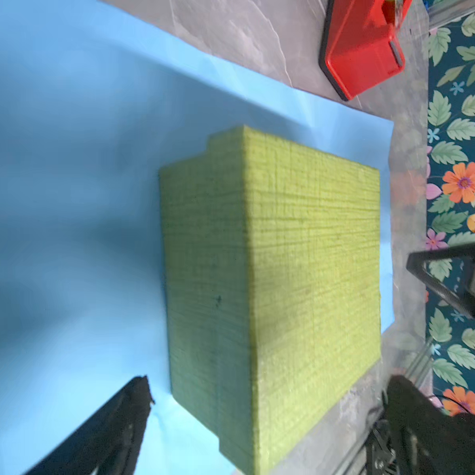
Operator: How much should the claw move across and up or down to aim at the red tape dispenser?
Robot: 8.8 cm to the right, 12.4 cm up
